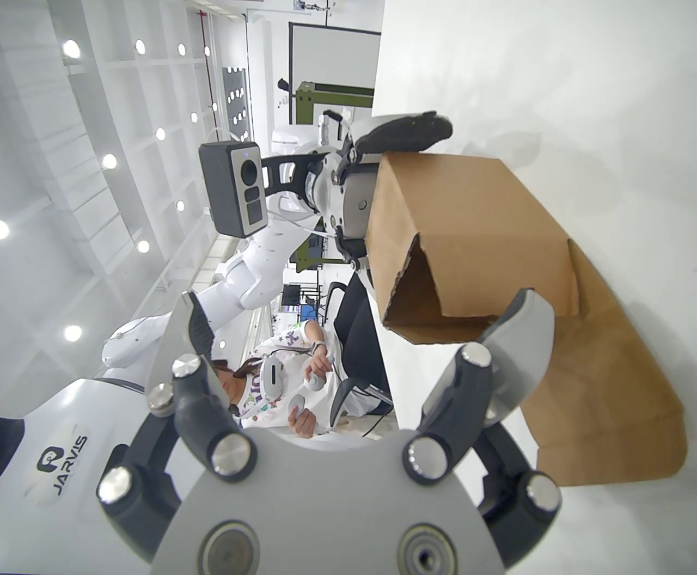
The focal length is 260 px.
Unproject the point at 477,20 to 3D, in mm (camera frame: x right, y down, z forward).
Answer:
(101, -189, 184)

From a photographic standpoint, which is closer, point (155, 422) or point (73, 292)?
point (155, 422)

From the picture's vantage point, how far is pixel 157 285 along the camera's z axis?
15.286ft

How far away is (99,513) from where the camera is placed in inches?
10.67

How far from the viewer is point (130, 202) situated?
4122 millimetres

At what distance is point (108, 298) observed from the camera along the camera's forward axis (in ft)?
12.728

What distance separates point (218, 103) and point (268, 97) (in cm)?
126.9

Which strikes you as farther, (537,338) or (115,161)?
(115,161)

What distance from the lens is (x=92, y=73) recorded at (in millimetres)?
3216

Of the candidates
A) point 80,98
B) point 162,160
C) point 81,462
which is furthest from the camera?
point 162,160

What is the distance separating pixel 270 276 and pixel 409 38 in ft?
1.360

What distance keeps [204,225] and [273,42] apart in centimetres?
392.8

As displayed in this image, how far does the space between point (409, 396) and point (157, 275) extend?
5.656m

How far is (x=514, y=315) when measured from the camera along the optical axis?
79 mm

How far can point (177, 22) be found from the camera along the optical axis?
4361 mm

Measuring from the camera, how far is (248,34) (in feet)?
15.562

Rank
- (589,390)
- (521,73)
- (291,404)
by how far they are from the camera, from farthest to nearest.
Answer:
(291,404), (521,73), (589,390)

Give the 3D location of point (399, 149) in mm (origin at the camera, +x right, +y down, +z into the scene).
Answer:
(34, -74, 160)

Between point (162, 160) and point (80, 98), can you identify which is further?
point (162, 160)

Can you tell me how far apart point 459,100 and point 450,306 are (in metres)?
0.199

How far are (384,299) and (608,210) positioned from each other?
11.3 centimetres

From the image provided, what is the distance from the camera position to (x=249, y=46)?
4838 millimetres

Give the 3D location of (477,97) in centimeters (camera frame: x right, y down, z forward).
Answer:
(10.1, -13.0, 19.1)
